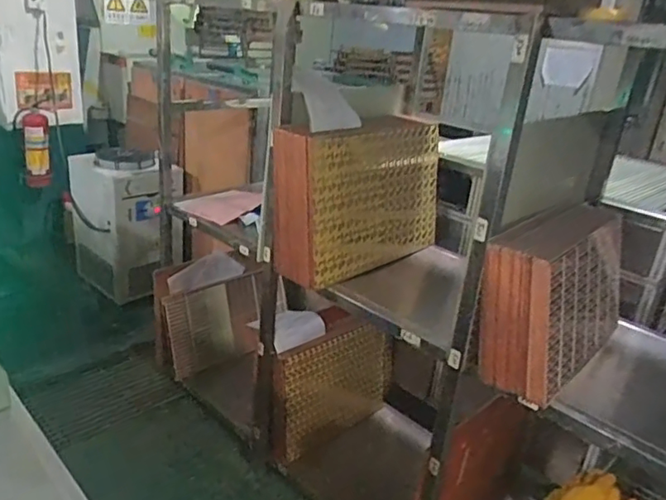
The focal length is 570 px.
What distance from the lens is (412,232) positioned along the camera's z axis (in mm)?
1715

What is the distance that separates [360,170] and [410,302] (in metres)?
0.466

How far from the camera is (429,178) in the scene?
1.698 metres

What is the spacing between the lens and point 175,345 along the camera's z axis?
2.076m

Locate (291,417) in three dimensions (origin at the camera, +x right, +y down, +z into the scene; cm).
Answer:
(-13.1, 53.0, 178.5)

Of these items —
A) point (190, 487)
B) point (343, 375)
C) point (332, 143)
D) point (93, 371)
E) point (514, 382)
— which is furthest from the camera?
point (93, 371)

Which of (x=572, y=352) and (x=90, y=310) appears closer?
(x=572, y=352)

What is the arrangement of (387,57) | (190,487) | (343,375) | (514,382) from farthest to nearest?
(387,57), (343,375), (190,487), (514,382)

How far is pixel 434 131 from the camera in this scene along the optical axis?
5.441 feet

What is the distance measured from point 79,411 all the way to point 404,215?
1.434 m

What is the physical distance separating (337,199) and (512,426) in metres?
0.937

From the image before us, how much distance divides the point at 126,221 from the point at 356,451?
1.359 meters

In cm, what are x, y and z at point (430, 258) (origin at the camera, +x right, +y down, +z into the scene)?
(29.9, 2.7, 174.9)

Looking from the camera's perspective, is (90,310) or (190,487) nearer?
(190,487)

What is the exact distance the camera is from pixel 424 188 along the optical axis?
169.4cm

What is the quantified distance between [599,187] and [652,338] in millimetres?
372

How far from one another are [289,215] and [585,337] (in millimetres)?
752

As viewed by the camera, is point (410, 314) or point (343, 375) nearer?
point (410, 314)

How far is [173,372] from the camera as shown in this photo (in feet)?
6.805

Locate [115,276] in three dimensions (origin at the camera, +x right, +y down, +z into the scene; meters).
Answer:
(-0.967, 0.115, 2.480)

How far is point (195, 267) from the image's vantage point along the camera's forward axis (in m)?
2.134

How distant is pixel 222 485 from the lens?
5.645ft

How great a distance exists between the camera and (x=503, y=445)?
5.962ft
